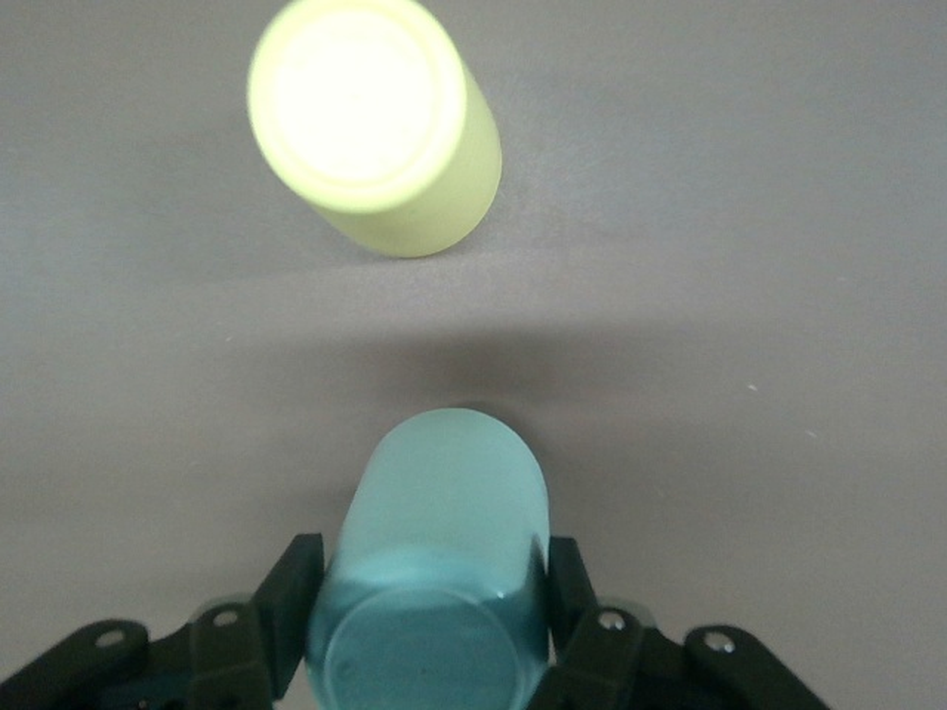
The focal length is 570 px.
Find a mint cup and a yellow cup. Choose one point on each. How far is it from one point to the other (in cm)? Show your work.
Mint cup: at (429, 617), depth ≈ 12.5 cm
Yellow cup: at (373, 119), depth ≈ 14.3 cm
Difference across the image ≈ 11.8 cm
Depth difference = 14.3 - 12.5 = 1.8 cm
Straight-line distance = sqrt(difference across the image^2 + depth difference^2) = sqrt(11.8^2 + 1.8^2) = 11.9 cm
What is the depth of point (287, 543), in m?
0.25
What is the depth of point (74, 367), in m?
0.24
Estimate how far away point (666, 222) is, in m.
0.22
